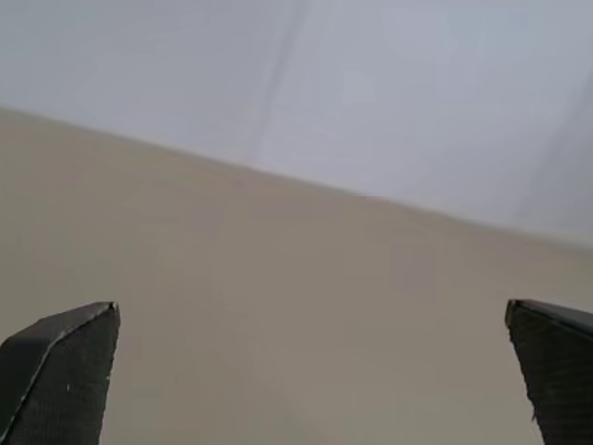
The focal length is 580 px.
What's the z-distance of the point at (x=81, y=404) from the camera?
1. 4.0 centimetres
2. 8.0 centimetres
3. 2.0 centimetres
2

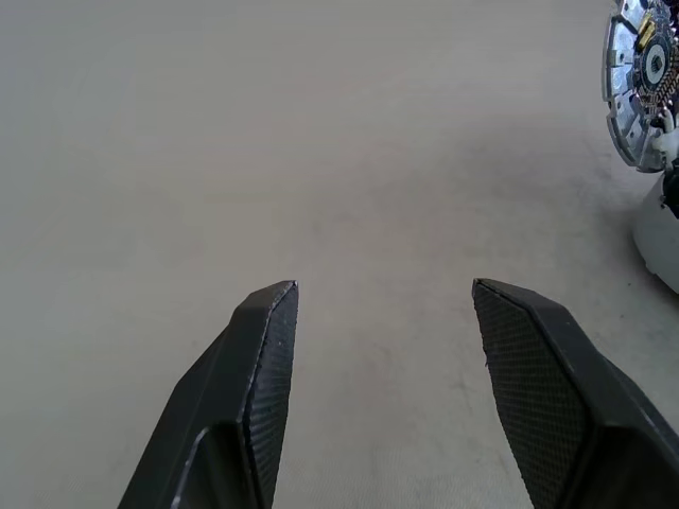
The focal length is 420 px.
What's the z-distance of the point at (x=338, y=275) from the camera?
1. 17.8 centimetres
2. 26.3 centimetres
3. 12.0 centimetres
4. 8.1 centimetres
1

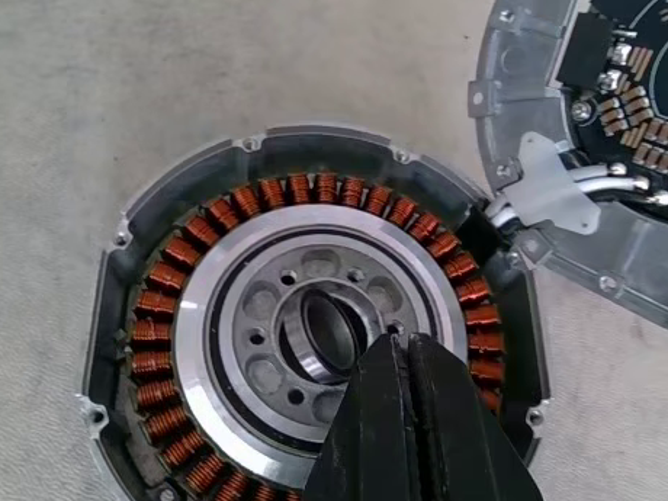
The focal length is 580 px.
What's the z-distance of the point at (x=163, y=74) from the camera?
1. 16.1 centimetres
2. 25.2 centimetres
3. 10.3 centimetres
1

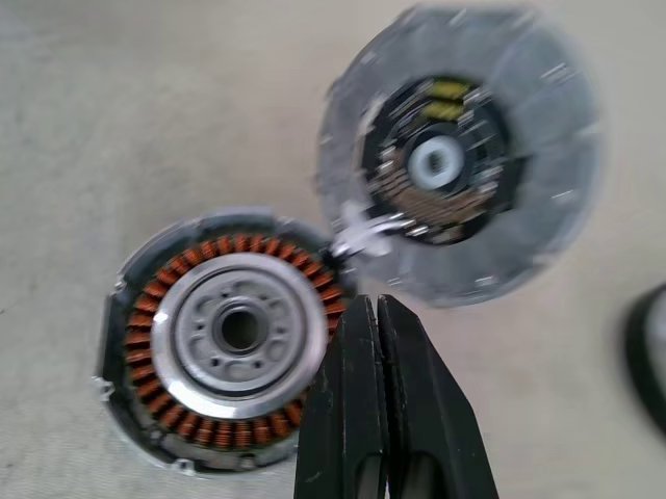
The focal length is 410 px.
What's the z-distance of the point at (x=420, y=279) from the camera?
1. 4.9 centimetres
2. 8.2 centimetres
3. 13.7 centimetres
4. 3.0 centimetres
3

